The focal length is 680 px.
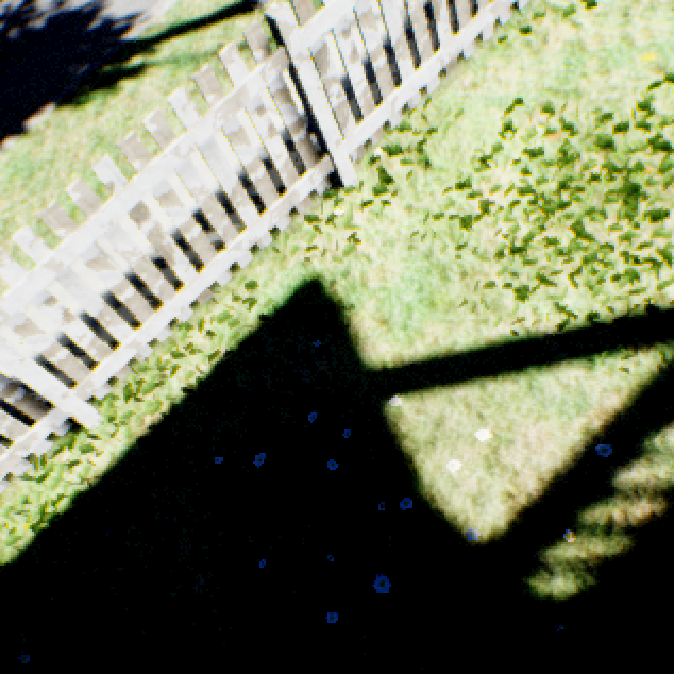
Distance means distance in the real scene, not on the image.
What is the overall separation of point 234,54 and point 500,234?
1.91m

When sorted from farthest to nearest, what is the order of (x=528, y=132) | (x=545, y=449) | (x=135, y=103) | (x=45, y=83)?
(x=45, y=83)
(x=135, y=103)
(x=528, y=132)
(x=545, y=449)

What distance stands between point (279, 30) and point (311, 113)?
57cm

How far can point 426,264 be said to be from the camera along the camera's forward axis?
4.58 m

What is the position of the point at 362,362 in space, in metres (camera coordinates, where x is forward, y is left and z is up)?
(4.29, -0.16, -0.18)

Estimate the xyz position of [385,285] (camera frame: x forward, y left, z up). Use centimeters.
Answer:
(459, -33, 30)

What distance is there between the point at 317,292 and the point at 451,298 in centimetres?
94

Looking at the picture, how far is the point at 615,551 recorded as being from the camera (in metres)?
3.13

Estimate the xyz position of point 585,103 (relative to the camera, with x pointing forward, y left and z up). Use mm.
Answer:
(4931, -1691, 1534)

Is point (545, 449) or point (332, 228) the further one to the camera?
point (332, 228)

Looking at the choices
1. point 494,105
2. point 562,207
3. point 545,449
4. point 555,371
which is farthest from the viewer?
point 494,105

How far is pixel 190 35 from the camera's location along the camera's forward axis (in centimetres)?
706

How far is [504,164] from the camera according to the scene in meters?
4.81

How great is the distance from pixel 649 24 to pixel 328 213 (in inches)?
101

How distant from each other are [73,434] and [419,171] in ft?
10.0

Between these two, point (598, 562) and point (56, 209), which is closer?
point (598, 562)

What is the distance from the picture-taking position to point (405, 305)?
444cm

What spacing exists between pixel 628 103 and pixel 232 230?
2.75m

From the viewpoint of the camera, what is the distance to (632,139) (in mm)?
4604

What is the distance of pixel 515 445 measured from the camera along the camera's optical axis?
11.9 ft

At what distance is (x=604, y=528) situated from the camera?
3.21 m

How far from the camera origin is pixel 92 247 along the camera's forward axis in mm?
4235

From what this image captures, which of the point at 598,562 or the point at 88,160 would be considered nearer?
the point at 598,562
